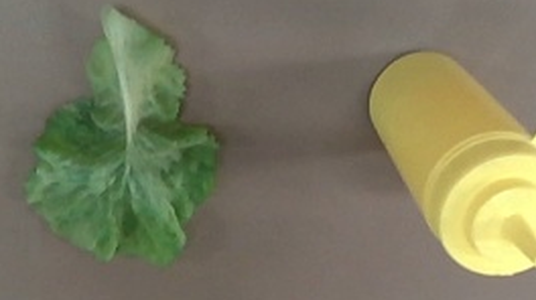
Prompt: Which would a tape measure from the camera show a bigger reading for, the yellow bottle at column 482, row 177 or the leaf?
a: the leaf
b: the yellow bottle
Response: a

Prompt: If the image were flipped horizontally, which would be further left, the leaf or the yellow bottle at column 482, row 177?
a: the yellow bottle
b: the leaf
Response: a

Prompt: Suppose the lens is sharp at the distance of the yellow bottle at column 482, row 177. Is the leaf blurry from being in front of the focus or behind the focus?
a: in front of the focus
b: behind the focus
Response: b

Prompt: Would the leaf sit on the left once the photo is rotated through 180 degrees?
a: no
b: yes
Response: a

